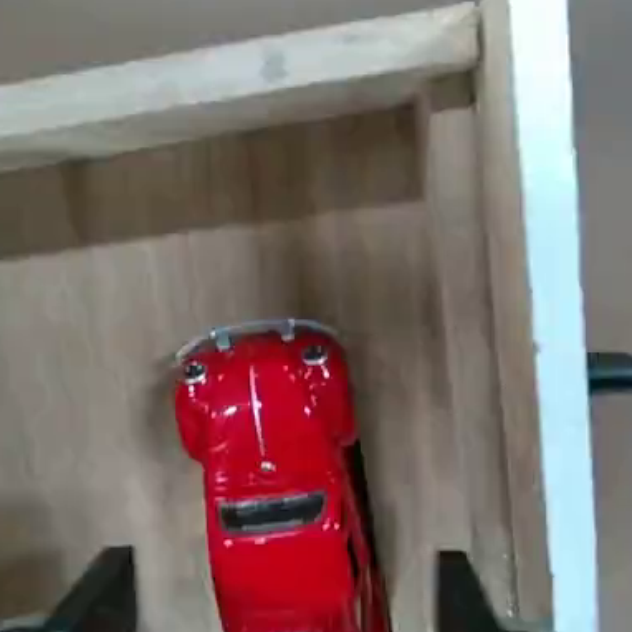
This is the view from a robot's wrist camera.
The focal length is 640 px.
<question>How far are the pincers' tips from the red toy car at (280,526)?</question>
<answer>1.3 cm</answer>
